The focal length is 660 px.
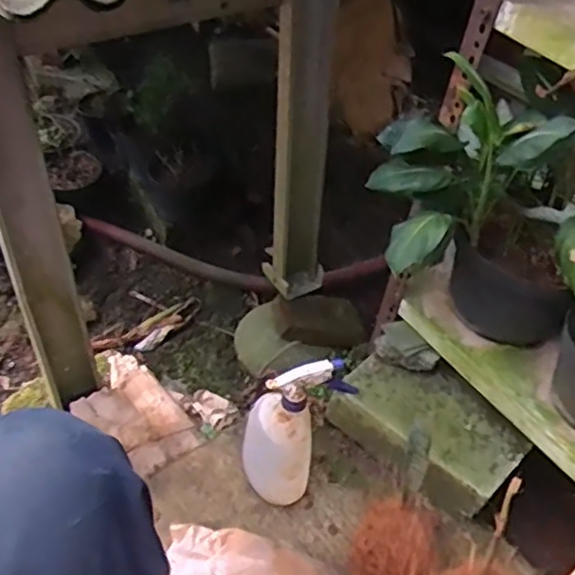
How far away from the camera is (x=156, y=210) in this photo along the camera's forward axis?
1313 millimetres

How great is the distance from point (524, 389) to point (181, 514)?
1.651 feet

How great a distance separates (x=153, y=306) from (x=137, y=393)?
28.0 cm

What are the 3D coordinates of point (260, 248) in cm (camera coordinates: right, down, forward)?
(-5.9, -8.3, 141.1)

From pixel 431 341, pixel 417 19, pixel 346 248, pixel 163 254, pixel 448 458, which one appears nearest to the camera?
pixel 448 458

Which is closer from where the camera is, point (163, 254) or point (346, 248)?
point (163, 254)

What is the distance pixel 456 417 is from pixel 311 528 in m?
0.265

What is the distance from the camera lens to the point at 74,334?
94.6 centimetres

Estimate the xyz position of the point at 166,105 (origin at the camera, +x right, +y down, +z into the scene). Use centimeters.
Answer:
(-24.8, -37.1, 133.3)

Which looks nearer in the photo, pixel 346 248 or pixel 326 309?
pixel 326 309

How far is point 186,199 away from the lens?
1.320 meters

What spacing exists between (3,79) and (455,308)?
67.8 centimetres

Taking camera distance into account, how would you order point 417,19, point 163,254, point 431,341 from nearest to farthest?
point 431,341
point 417,19
point 163,254

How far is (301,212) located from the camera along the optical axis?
106.9cm

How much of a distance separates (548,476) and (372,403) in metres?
0.259

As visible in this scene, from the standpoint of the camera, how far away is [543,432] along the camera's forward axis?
885 millimetres

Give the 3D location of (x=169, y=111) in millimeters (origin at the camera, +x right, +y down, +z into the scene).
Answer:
(-243, -362, 1342)

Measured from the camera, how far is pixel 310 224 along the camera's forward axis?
1.087 metres

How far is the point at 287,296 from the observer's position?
3.733 ft

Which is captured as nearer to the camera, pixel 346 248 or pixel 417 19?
pixel 417 19

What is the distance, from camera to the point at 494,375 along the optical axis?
0.948 meters

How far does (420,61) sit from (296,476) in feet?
2.451

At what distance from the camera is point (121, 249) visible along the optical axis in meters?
1.300
